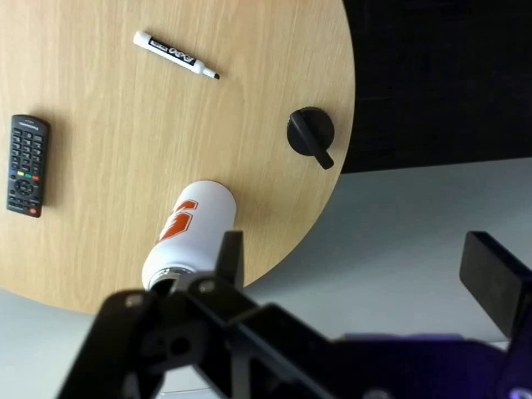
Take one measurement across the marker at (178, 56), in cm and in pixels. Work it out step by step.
Real size ≈ 12.2 cm
Edge pixels: (134, 35), (219, 76)
Size in the image = sqrt((219 - 134)^2 + (76 - 35)^2) = 94 px
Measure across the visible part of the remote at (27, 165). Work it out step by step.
Real size ≈ 5.0 cm
Edge pixels: (9, 164), (45, 167)
Size in the image = sqrt((45 - 9)^2 + (167 - 164)^2) = 36 px
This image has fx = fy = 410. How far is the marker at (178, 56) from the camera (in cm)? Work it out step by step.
Depth = focal length * real size / size in the image = 410 * 12.2 / 94 = 53.2 cm
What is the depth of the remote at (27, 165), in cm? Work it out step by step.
Depth = focal length * real size / size in the image = 410 * 5.0 / 36 = 56.9 cm
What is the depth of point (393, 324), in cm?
68.1
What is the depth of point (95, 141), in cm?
60.7
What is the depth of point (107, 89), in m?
0.57
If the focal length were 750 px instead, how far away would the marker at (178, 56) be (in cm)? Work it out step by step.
Depth = focal length * real size / size in the image = 750 * 12.2 / 94 = 97.3 cm
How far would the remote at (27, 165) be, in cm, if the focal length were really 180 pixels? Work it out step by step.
Depth = focal length * real size / size in the image = 180 * 5.0 / 36 = 25.0 cm
